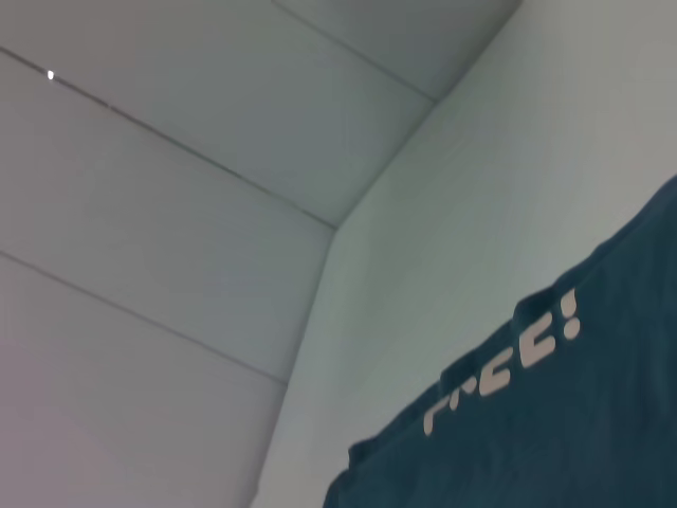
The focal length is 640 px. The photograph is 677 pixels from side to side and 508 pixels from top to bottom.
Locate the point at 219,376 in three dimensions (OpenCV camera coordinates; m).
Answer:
(-0.209, 0.199, 1.065)

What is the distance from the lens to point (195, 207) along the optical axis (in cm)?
120.0

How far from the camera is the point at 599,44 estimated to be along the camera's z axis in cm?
62.7

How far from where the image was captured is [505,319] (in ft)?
1.751

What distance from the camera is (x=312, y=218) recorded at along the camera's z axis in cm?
133.4

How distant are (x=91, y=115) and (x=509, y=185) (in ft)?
2.726

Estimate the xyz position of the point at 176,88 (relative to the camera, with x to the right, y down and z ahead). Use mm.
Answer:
(-297, -295, 1131)

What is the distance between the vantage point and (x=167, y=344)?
1.053 meters

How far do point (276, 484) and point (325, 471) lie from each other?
18.4 centimetres

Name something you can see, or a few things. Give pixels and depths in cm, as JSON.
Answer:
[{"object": "panelled white wall", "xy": [159, 211], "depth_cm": 116.0}, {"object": "shirt", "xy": [571, 424], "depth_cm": 39.2}, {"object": "lettering", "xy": [493, 381], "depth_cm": 49.7}]

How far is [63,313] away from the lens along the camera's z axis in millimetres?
1002

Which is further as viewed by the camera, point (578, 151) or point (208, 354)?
point (208, 354)

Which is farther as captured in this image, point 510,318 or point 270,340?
point 270,340

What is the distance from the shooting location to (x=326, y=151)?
119.6 cm

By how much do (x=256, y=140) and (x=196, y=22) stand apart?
0.775 feet

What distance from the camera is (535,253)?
540mm

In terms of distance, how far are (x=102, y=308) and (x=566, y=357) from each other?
2.654 ft

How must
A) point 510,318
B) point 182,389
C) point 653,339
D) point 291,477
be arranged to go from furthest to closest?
point 182,389
point 291,477
point 510,318
point 653,339
